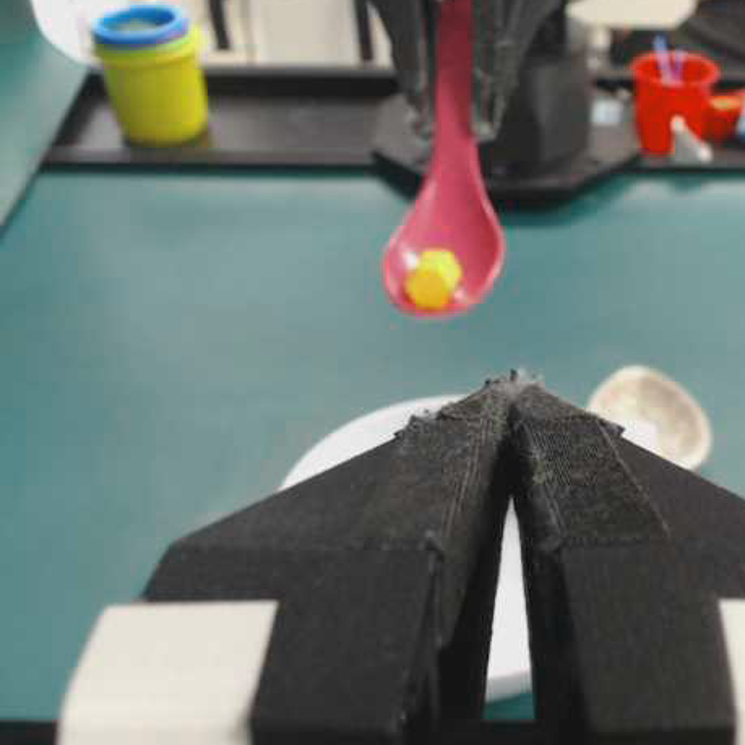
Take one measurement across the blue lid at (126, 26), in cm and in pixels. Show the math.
True size ≈ 6.9 cm
Edge pixels: (93, 26), (187, 26)
Apparent size = 187 − 93 = 94 px
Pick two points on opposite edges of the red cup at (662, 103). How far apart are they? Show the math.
True size ≈ 5.7 cm
Edge pixels: (635, 103), (708, 103)
Apparent size = 708 − 635 = 73 px
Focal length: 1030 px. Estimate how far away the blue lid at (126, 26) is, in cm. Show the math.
Distance from the camera = focal length × true size ÷ apparent size = 1030 × 6.9 ÷ 94 = 75.6 cm
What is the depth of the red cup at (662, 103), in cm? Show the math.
Distance from the camera = focal length × true size ÷ apparent size = 1030 × 5.7 ÷ 73 = 80.4 cm
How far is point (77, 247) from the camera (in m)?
0.661
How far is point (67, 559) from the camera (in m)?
0.456
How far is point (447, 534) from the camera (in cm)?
6.8
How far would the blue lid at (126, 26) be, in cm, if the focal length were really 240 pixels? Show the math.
Distance from the camera = focal length × true size ÷ apparent size = 240 × 6.9 ÷ 94 = 17.6 cm
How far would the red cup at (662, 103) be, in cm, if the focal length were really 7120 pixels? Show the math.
Distance from the camera = focal length × true size ÷ apparent size = 7120 × 5.7 ÷ 73 = 555.9 cm
